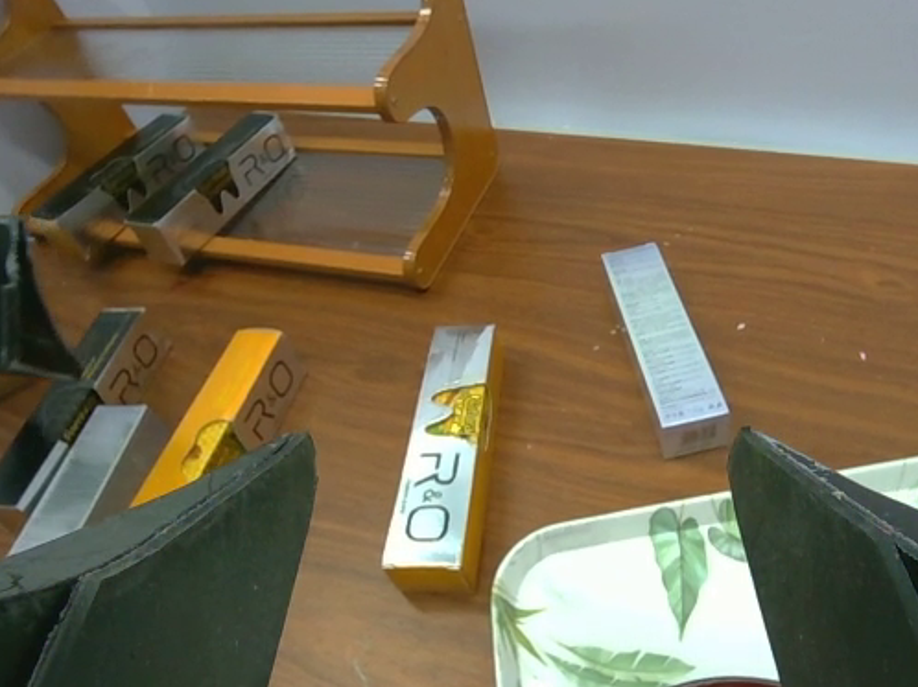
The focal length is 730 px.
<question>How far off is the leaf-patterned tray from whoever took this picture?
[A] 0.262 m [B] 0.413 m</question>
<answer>[B]</answer>
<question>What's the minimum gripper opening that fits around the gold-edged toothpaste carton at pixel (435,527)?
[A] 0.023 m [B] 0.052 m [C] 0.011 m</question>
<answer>[B]</answer>
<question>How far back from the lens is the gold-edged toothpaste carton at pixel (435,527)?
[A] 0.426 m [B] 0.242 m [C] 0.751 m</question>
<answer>[A]</answer>
